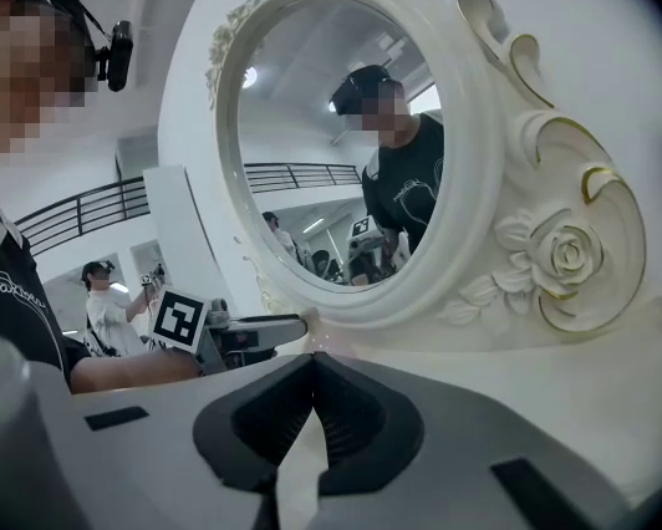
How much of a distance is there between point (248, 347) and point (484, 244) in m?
0.27

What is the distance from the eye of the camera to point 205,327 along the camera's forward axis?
0.18 metres

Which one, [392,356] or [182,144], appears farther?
[182,144]

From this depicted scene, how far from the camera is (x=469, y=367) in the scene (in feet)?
0.56

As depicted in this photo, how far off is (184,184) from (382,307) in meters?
1.21

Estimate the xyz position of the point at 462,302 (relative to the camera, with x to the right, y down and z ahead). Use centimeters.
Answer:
(13.7, 3.9, 17.6)

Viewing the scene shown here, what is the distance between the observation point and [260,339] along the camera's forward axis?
8.46 inches

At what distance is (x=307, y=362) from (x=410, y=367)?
0.19 m

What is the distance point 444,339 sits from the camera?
204 mm

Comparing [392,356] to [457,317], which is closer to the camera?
[457,317]

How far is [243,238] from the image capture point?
440 mm

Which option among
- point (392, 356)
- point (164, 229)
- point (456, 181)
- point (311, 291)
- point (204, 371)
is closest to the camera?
point (456, 181)

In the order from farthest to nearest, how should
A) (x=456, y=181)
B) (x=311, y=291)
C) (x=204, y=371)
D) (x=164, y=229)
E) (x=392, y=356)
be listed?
(x=164, y=229), (x=311, y=291), (x=392, y=356), (x=204, y=371), (x=456, y=181)

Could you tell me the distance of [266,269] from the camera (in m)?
0.41

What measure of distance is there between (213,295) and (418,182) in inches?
38.93

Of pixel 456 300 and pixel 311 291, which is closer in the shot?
pixel 456 300

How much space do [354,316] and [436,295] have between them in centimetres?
12.5

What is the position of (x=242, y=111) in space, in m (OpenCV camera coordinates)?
(-0.216, -0.391, 0.362)

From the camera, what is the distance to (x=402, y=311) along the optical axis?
21.5cm

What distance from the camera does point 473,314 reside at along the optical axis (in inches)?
6.76

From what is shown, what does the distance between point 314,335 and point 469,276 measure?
0.723 feet

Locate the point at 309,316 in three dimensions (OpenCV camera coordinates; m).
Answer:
(-0.032, 0.078, 0.275)

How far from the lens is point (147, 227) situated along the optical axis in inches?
77.73
